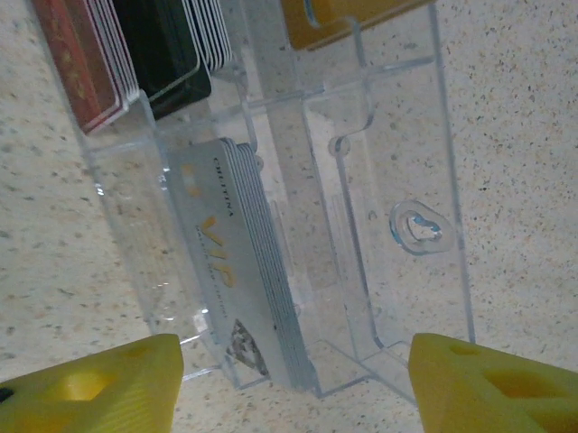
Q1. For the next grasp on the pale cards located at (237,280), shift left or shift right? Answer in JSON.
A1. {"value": "left"}

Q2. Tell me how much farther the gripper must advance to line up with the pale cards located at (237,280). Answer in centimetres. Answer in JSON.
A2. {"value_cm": 2.7}

